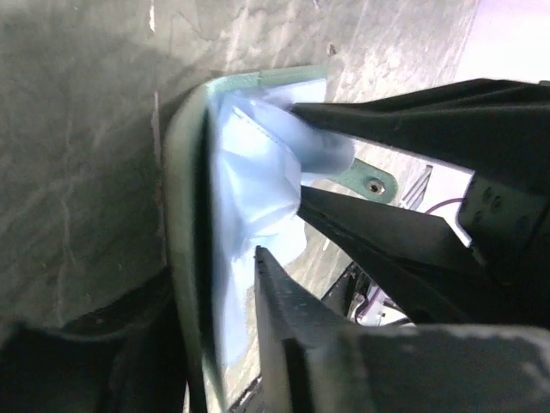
The spot at pixel <345, 53> — depth, in centimeters? Roughly is fine. Answer in JSON.
Answer:
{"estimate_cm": 21}
The spot at pixel <216, 191> — depth, in centimeters? Roughly is fine. Answer in JSON.
Answer:
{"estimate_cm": 12}
The spot at pixel <204, 119> — depth, in centimeters? Roughly is fine. Answer in JSON.
Answer:
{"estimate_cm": 12}
The spot at pixel <9, 293> — depth, in centimeters? Roughly is fine. Answer in JSON.
Answer:
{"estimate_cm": 9}
The spot at pixel <470, 148> — depth, in centimeters? Roughly is fine. Answer in JSON.
Answer:
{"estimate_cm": 10}
The spot at pixel <420, 316> — depth, in centimeters? Roughly is fine. Answer in JSON.
Answer:
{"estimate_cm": 12}
Please report the distance between the lens and the spot at pixel <471, 298>. Measure in centimeters. Roughly is fine. Answer in JSON.
Answer:
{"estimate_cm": 12}
